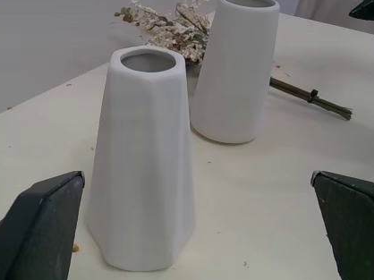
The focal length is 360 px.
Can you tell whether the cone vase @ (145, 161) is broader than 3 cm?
Yes
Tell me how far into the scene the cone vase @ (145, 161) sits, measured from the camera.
Around 0.195 m
